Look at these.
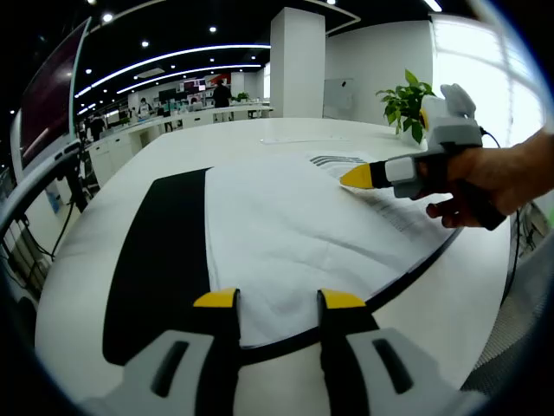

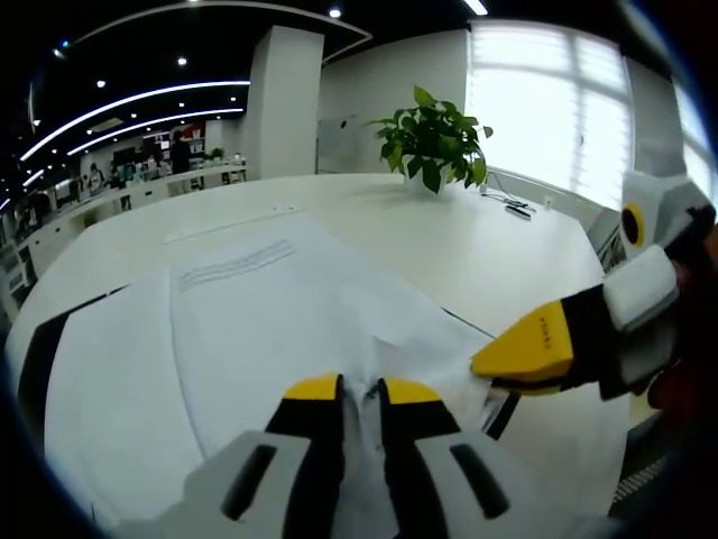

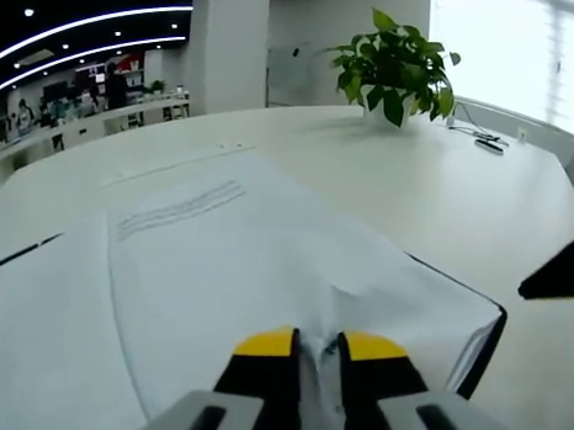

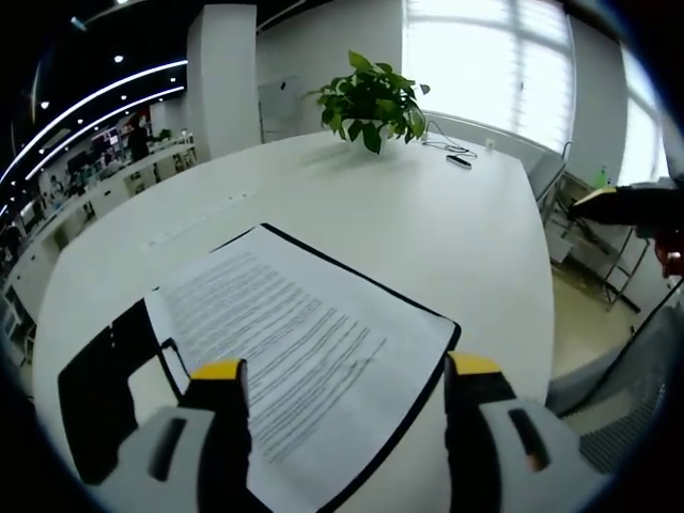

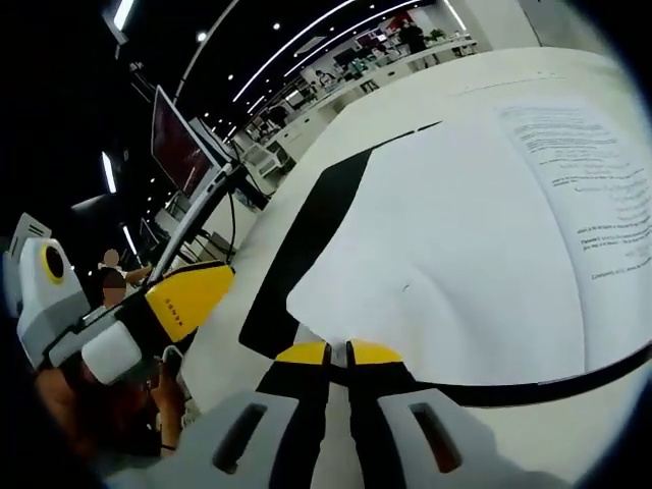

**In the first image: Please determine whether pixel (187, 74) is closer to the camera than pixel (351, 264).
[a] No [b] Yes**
a

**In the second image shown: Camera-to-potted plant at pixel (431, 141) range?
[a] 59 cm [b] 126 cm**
a

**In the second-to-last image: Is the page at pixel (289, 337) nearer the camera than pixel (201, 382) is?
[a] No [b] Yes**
a

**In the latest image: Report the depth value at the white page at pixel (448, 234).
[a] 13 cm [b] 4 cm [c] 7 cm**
a

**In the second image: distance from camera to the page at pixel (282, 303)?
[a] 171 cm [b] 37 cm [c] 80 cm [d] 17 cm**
d

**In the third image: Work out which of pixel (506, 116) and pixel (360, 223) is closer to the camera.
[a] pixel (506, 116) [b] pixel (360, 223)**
b

